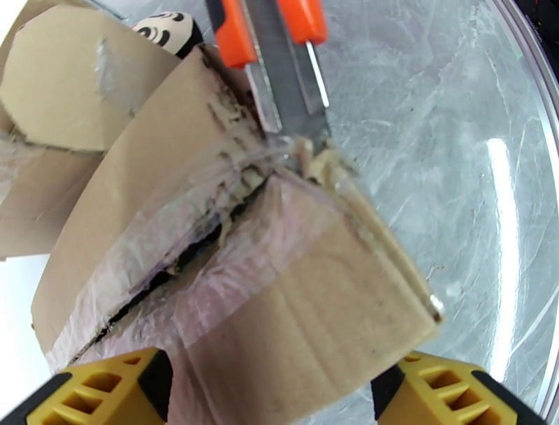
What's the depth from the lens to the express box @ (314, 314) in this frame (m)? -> around 0.067 m
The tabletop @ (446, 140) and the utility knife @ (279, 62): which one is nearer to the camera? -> the utility knife
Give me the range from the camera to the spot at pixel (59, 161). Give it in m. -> around 0.115 m
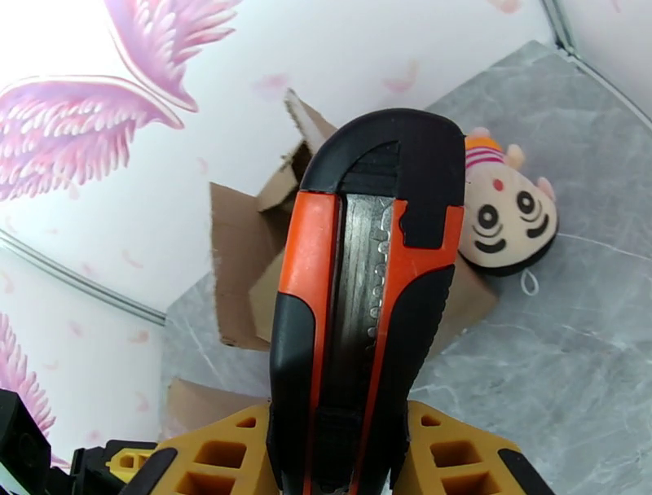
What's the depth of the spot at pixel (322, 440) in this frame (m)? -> around 0.073 m
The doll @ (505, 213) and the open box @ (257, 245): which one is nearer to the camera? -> the doll
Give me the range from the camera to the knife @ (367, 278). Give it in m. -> around 0.071 m
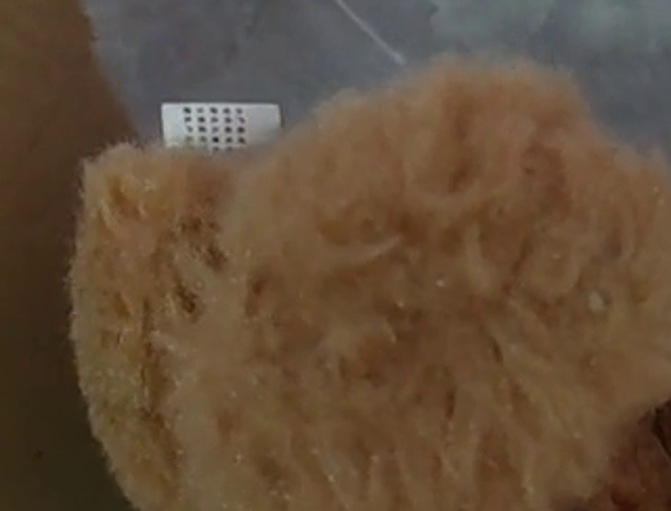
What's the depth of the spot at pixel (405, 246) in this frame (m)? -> around 0.072 m
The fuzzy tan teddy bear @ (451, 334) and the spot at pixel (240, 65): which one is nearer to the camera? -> the fuzzy tan teddy bear @ (451, 334)
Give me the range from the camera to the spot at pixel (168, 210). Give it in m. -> around 0.085 m
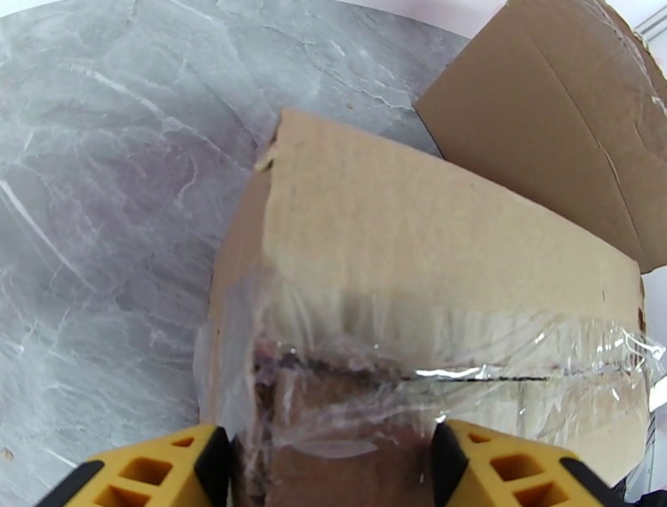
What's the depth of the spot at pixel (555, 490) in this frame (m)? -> around 0.052 m
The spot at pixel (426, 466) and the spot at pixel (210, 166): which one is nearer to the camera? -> the spot at pixel (426, 466)
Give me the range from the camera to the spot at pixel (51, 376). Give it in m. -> around 0.169 m
